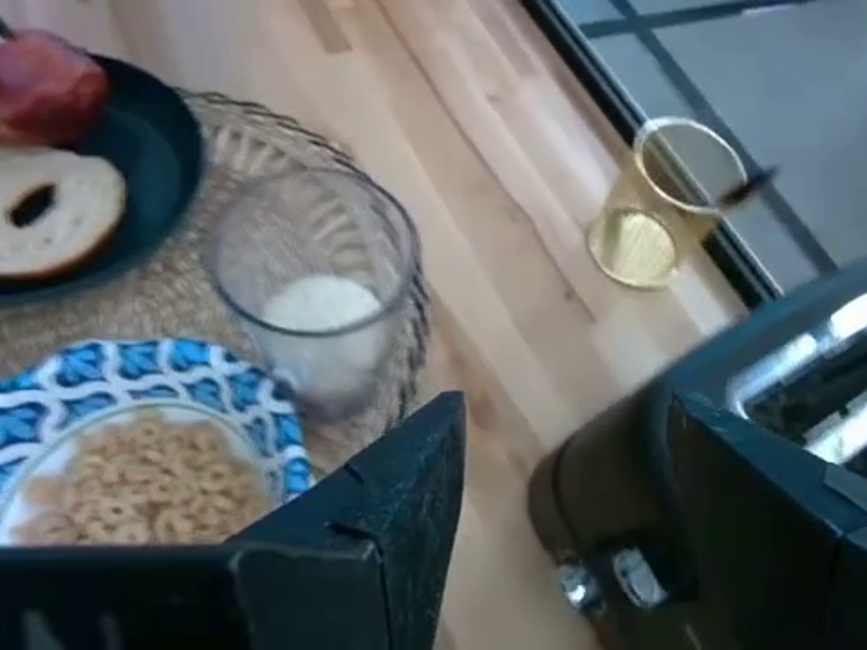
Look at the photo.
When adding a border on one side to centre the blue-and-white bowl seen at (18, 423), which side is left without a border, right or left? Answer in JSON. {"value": "right"}
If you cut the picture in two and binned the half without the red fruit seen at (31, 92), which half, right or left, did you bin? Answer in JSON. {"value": "right"}
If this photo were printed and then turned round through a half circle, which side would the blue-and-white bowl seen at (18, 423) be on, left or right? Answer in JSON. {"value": "right"}
